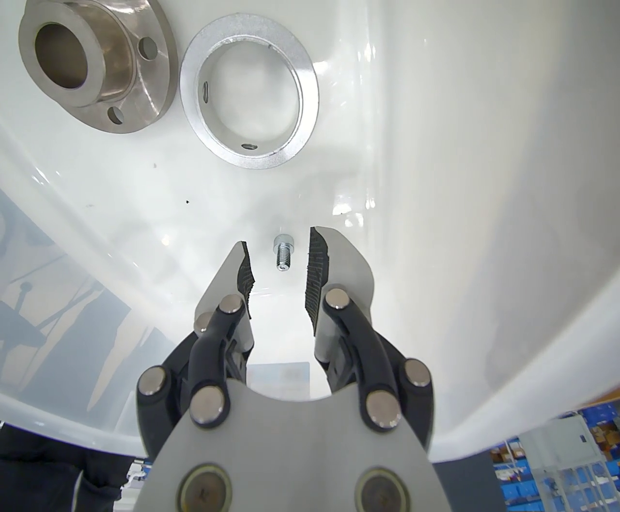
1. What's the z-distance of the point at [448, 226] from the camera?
5.2 inches
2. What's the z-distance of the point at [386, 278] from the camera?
6.4 inches
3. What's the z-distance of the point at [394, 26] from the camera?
3.0 inches
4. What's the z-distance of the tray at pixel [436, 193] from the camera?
4.7 inches
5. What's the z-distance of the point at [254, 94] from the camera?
3.6 inches
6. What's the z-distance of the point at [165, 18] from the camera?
2.9 inches
